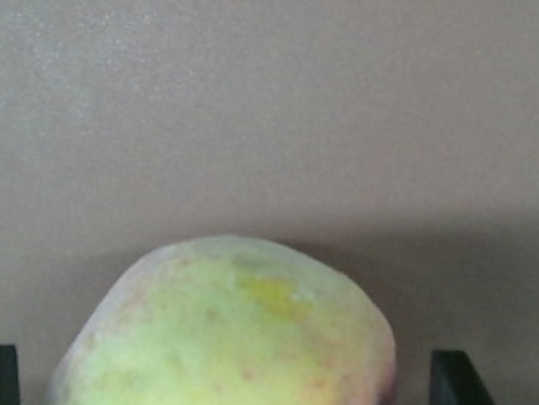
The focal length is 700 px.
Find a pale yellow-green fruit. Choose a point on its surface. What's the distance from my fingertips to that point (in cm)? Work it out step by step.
Where the fingertips would meet: at (229, 366), depth: about 16.4 cm
Pale yellow-green fruit: at (221, 393), depth: about 11.5 cm
Forward = object depth - fingertip depth = 11.5 - 16.4 = -4.9 cm
Right of the fingertips: about 0.2 cm
Down from the fingertips: about -1.3 cm
Total distance = sqrt(forward^2 + right^2 + down^2) = sqrt((-4.9)^2 + 0.2^2 + (-1.3)^2) = 5.1 cm
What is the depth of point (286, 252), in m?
0.147
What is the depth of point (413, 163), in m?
0.188
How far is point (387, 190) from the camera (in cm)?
18.8
